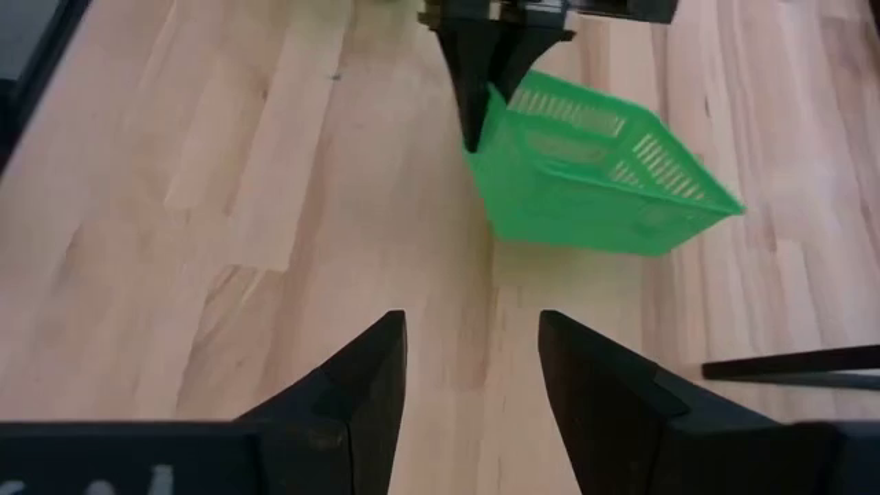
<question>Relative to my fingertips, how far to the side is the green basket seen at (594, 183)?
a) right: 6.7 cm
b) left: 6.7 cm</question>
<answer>a)</answer>
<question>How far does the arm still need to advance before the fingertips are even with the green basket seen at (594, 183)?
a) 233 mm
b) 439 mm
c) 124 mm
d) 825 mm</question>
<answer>c)</answer>
